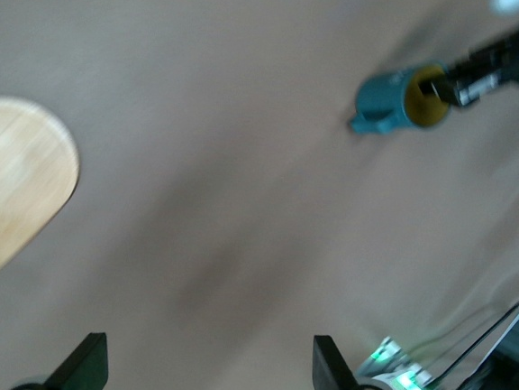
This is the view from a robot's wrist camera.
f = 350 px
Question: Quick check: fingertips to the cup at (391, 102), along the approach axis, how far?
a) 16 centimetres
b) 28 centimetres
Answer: b

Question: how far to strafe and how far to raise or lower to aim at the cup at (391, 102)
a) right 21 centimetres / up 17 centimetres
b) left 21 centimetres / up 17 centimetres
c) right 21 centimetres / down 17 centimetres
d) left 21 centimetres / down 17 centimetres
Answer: a

